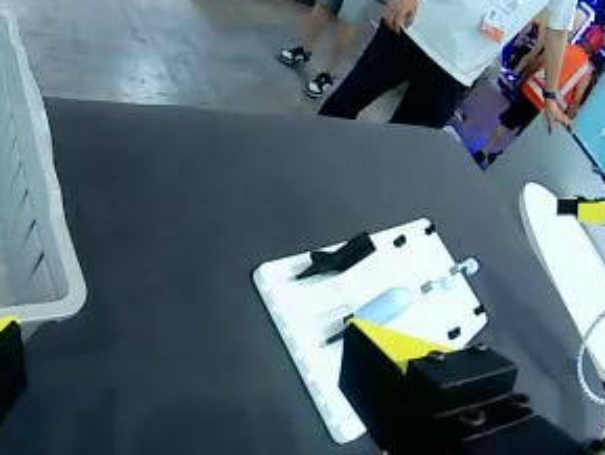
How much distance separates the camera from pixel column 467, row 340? approximately 0.464 m
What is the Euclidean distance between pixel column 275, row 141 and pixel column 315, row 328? approximately 0.218 m
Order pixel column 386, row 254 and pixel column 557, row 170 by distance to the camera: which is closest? pixel column 386, row 254
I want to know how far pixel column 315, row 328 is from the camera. approximately 0.337 m
